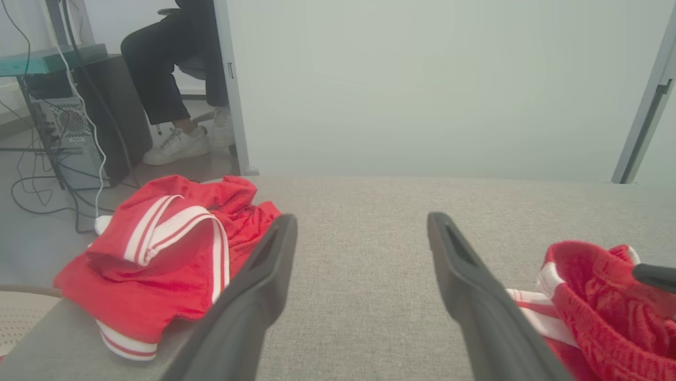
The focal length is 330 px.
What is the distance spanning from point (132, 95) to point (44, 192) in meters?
0.534

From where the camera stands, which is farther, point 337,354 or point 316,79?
point 316,79

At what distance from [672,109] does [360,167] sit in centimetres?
77.4

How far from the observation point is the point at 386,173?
876 mm

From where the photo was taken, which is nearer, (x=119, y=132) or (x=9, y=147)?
(x=119, y=132)

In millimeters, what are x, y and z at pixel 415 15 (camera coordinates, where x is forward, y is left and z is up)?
(703, -165, 374)

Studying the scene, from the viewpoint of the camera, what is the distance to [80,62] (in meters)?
1.164

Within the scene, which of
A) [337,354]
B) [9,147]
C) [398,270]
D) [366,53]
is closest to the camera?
[337,354]

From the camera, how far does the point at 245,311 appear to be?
0.228 ft

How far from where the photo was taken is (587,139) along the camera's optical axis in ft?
2.514

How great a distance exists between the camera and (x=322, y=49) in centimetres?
76.1

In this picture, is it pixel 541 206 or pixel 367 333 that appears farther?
pixel 541 206

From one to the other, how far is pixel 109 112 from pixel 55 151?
23.6 centimetres

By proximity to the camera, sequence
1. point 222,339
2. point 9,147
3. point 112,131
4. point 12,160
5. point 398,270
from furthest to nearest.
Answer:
point 9,147 → point 12,160 → point 112,131 → point 398,270 → point 222,339

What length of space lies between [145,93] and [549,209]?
1.653 metres

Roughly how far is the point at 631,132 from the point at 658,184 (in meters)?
0.187

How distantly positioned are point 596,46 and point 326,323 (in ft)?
2.704

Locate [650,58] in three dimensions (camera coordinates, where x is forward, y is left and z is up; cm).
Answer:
(66.7, -69.9, 29.9)

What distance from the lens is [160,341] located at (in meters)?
0.269

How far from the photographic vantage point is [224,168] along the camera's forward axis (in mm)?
1650

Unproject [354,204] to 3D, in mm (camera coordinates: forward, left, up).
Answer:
(446, -22, -19)

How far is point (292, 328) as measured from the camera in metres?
0.271

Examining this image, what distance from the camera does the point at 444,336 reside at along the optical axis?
0.833ft
